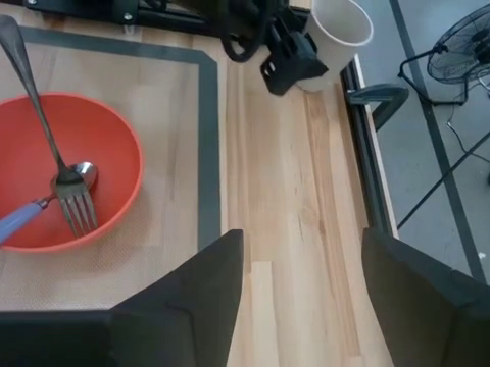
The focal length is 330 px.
Project the fingertip-to-blue-handled spoon at pixel (12, 219) vector onto the approach axis: how long is it? Answer: 137 mm
Determine the left-right offset of the metal fork at pixel (48, 138) from the fingertips. Answer: 218 mm left
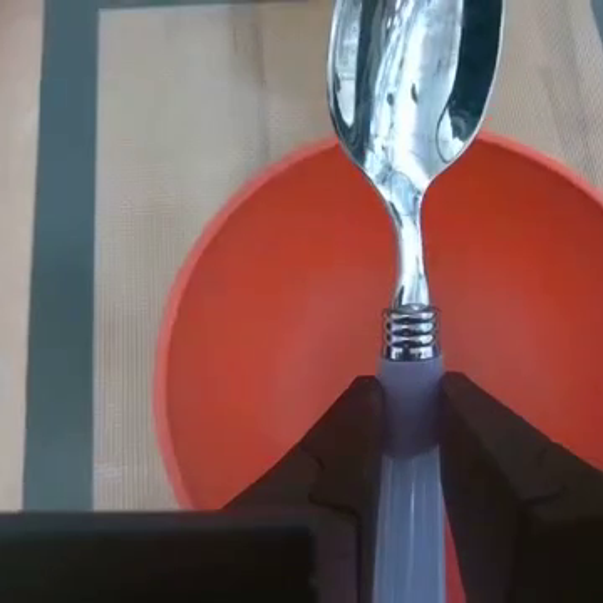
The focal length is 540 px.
Project the fingertip-to-spoon at pixel (411, 101) vector onto the approach axis: how long is it? Answer: 13 mm
